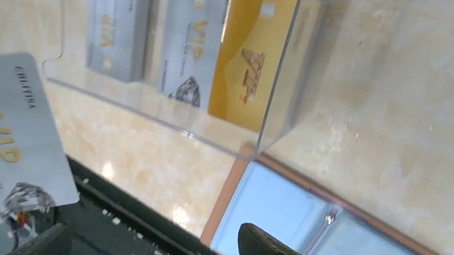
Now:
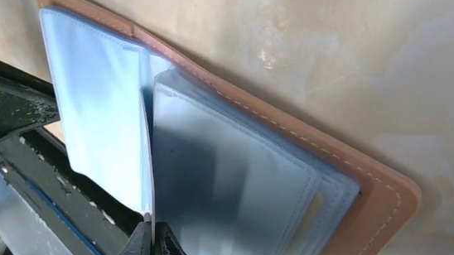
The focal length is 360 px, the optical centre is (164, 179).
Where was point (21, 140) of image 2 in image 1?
[115, 220]
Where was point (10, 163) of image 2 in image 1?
[79, 236]
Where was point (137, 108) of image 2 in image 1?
[300, 221]
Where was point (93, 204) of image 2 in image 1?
out of view
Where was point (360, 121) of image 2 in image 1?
[436, 242]
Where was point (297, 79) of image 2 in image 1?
[408, 223]
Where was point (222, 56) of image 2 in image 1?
[368, 207]
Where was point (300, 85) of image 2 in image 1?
[409, 226]
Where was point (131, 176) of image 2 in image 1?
out of view
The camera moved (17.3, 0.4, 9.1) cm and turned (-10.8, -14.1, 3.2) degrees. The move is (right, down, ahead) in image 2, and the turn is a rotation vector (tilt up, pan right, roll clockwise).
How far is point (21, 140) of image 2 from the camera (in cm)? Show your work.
Match in image 1: (115, 220)
Lens distortion: small
With the camera's turn undone = (115, 220) rotated by (10.8, 14.1, -3.2) degrees = (205, 152)
Disparity in x = 205 - 21 = 184 px
Pixels from centre = 205 - 164 = 41 px
Depth = (focal length × move right - pixels from centre × move ahead) / disparity = (360 × 17.3 - 41 × 9.1) / 184 = (6228 - 373.1) / 184 = 5854.9 / 184 = 31.8 cm
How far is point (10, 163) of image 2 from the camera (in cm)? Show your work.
Match in image 1: (79, 236)
Lens distortion: small
With the camera's turn undone = (79, 236) rotated by (10.8, 14.1, -3.2) degrees = (171, 169)
Disparity in x = 171 - 10 = 161 px
Pixels from centre = 171 - 164 = 7 px
Depth = (focal length × move right - pixels from centre × move ahead) / disparity = (360 × 17.3 - 7 × 9.1) / 161 = (6228 - 63.7) / 161 = 6164.3 / 161 = 38.3 cm
